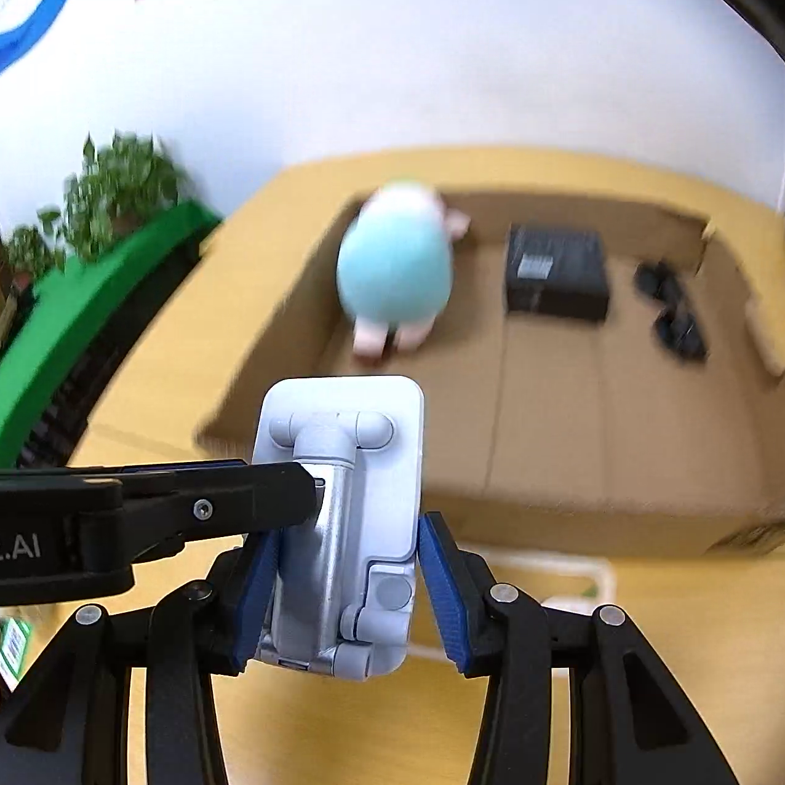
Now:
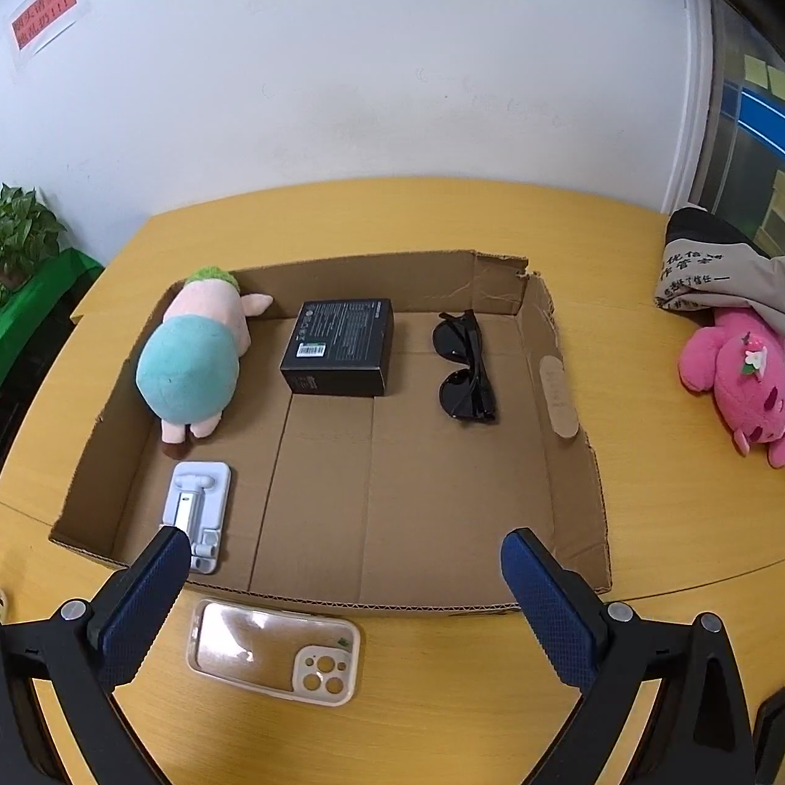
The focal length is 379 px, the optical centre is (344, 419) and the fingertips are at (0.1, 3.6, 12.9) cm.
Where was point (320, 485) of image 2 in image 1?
[556, 399]
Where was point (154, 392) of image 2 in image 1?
[367, 276]
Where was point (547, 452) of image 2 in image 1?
[746, 394]
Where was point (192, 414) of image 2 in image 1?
[408, 311]
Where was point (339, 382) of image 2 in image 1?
[565, 301]
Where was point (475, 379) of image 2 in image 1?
[684, 318]
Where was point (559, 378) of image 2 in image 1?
[760, 321]
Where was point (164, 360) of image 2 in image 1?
[384, 240]
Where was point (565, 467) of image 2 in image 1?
[770, 405]
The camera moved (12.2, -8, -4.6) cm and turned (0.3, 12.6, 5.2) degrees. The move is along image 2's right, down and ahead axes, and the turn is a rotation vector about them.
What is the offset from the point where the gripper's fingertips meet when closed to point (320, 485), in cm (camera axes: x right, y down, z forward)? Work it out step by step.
In image 1: (556, 399)
Lens distortion: too large to triangulate
Depth ≈ 33.3 cm
Right of the camera = (x - centre x) × depth / focal length = (320 - 344) × 33.3 / 379 = -2.1 cm
Down from the camera = (y - centre y) × depth / focal length = (485 - 419) × 33.3 / 379 = 5.8 cm
Offset = (right, down, depth) - fingertips = (-2.1, 5.8, 33.3) - (0.1, 3.6, 12.9) = (-2.2, 2.2, 20.4) cm
If I closed now, would that point be between the fingertips? no
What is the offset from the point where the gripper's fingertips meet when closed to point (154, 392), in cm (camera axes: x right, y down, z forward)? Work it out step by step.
In image 1: (367, 276)
Lens distortion: too large to triangulate
Depth ≈ 31.1 cm
Right of the camera ≈ -17.3 cm
Down from the camera ≈ -2.4 cm
Offset = (right, down, depth) - fingertips = (-17.3, -2.4, 31.1) - (0.1, 3.6, 12.9) = (-17.4, -6.0, 18.2) cm
If I closed now, would that point be between the fingertips? no
